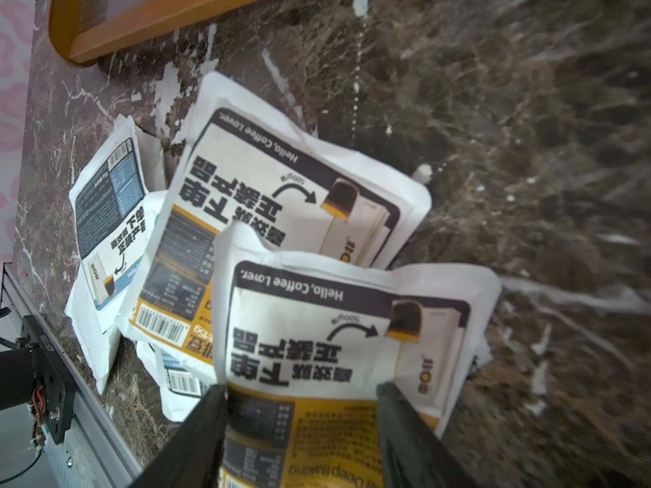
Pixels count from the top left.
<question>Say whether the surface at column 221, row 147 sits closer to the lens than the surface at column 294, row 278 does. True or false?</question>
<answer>false</answer>
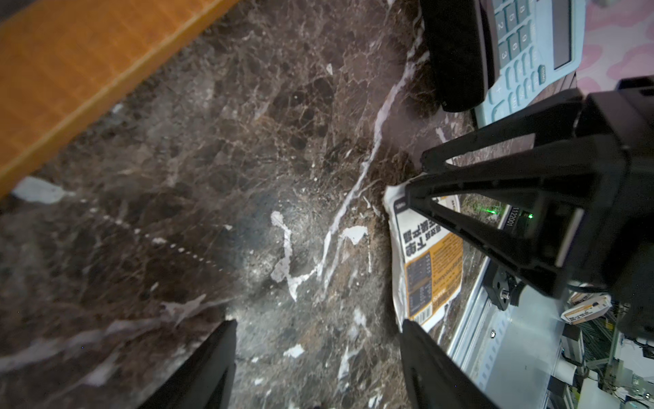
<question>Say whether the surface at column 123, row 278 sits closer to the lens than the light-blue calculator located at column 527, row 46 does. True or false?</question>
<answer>true</answer>
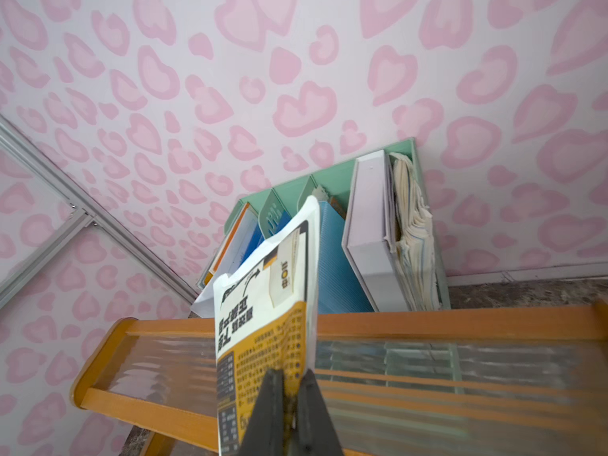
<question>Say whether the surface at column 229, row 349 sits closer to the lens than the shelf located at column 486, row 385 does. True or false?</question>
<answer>true</answer>
